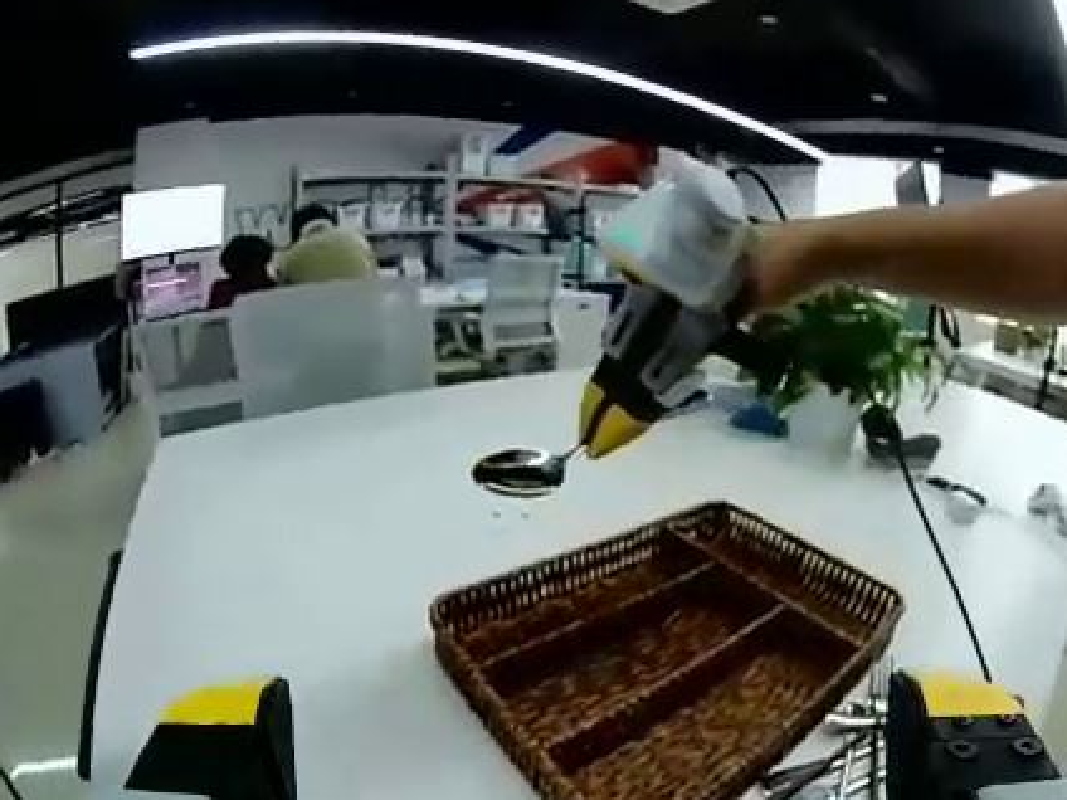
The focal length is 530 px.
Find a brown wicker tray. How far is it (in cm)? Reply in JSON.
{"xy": [648, 667], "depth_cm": 40.1}
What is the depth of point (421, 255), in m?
5.732
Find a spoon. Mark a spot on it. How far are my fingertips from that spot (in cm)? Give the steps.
Where the fingertips would meet: pixel (557, 664), depth ≈ 12.4 cm
Spoon: pixel (524, 469), depth ≈ 33.7 cm
Forward = object depth - fingertip depth = 33.7 - 12.4 = 21.3 cm
Right of the fingertips ≈ -2.5 cm
Down from the fingertips ≈ -4.4 cm
Total distance = √(forward² + right² + down²) = √(21.3² + (-2.5)² + (-4.4)²) = 21.9 cm
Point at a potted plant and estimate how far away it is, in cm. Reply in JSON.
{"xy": [841, 353], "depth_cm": 75.5}
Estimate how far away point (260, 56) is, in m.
3.340
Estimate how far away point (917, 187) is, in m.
1.634
